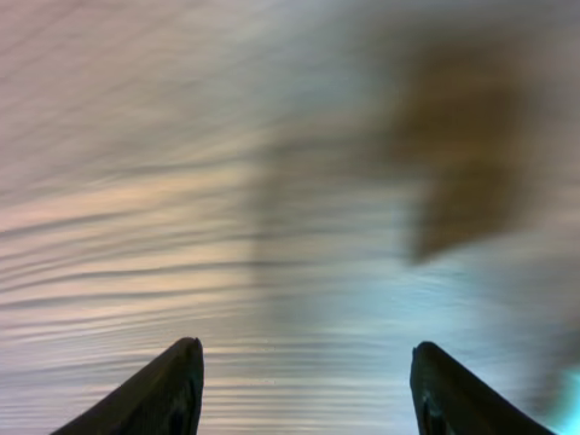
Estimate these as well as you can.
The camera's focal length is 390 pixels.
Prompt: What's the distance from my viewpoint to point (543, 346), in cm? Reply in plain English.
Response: In camera coordinates, point (543, 346) has a depth of 11 centimetres.

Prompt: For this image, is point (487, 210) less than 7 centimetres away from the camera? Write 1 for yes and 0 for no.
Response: 0

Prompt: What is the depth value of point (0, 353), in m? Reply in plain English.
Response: Relative to the camera, point (0, 353) sits at a depth of 0.17 metres.

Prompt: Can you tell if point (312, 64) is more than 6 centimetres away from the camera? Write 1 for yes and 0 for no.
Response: 1

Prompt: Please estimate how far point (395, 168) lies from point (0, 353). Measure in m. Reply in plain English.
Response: As the crow flies, point (395, 168) to point (0, 353) is 0.18 metres.

